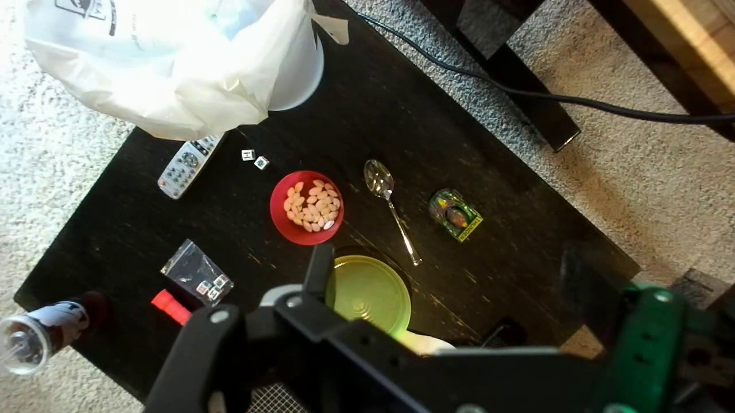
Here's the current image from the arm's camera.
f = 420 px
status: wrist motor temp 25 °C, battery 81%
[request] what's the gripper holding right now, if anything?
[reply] Nothing that I can see
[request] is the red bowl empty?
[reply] No, it has a bunch of pale, seed-like pieces in it.
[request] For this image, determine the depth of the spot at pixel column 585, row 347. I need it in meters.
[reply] 1.076 m
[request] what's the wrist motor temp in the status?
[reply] 25 °C
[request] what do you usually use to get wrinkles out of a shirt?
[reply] An iron or a steamer
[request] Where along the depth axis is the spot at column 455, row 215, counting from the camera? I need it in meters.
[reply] 0.659 m
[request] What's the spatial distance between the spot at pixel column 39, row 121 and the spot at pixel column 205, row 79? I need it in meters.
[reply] 1.078 m
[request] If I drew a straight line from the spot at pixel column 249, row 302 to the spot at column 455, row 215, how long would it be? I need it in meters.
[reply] 0.397 m
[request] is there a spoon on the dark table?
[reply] Yes, a metal one
